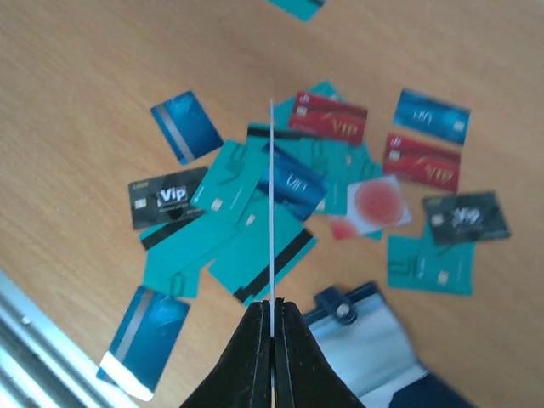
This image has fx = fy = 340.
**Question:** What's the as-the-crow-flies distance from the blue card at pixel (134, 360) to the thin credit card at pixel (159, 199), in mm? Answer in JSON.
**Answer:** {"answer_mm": 153}

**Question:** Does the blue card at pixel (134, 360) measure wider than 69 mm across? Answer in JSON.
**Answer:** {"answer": false}

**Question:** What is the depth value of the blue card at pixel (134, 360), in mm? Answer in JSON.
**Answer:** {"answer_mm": 295}

